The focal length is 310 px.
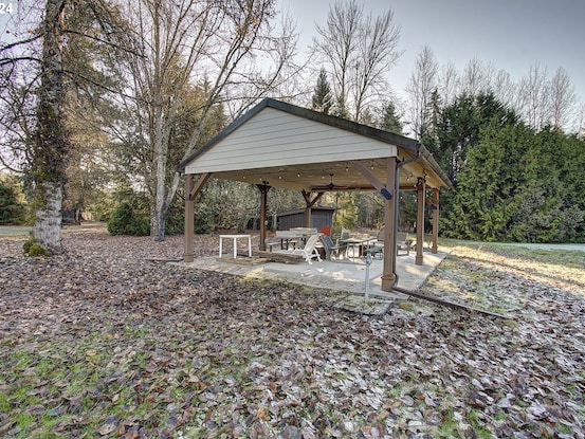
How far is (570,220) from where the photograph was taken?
1544 cm

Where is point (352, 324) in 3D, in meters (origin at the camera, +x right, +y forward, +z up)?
(0.84, 4.25, -1.44)

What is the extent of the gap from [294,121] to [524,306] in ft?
18.1

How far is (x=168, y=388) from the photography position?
2717 millimetres

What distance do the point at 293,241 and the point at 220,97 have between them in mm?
7214

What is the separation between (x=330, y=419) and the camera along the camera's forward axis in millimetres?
2376

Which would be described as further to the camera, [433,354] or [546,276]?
[546,276]

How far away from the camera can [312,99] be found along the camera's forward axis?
2032cm

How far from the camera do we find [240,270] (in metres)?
7.68

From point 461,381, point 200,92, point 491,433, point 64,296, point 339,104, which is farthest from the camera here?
point 339,104

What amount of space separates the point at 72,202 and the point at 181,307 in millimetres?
17117

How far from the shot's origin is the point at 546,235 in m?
15.4

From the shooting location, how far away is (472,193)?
55.1ft

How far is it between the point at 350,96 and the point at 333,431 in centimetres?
1989

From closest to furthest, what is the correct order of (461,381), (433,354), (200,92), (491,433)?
(491,433) → (461,381) → (433,354) → (200,92)

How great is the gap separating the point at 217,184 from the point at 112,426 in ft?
47.7

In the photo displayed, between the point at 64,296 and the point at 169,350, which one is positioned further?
the point at 64,296

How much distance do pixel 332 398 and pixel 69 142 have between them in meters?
8.50

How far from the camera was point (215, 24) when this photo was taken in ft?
39.4

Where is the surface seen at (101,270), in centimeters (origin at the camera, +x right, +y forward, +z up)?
(-428, 712, -114)

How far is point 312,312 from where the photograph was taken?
4707 millimetres

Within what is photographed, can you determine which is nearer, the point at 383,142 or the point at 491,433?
the point at 491,433

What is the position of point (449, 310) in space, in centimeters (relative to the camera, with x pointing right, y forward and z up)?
(256, 497, -148)
